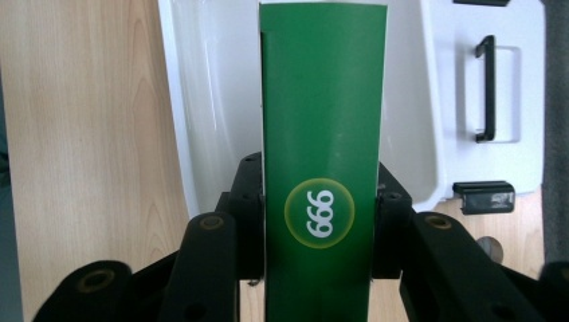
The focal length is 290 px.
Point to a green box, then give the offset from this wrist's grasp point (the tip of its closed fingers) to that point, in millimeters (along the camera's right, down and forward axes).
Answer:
[322,154], offset (0, -8, -43)

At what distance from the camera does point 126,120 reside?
0.29m

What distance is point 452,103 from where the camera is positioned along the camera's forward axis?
1.034 feet

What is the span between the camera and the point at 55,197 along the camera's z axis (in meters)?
0.28

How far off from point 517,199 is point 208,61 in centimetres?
40.6

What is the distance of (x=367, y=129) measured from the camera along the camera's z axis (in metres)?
0.07

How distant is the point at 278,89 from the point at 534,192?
443 mm

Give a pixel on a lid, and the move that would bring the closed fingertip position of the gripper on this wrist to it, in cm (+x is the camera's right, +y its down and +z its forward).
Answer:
(529, 101), offset (27.3, -7.5, 22.0)

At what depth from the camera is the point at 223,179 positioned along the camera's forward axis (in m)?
0.30

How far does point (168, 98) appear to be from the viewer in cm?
29.6

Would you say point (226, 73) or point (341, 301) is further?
point (226, 73)

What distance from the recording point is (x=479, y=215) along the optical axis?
0.36m

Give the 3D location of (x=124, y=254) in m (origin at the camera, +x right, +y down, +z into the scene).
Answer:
(-0.161, 0.095, 0.293)

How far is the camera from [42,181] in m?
0.28

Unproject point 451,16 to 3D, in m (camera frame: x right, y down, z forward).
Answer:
(0.181, -0.156, 0.313)

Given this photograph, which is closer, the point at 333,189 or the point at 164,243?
the point at 333,189

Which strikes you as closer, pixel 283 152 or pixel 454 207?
pixel 283 152

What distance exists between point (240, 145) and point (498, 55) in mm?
307

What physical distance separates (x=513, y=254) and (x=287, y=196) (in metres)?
0.43
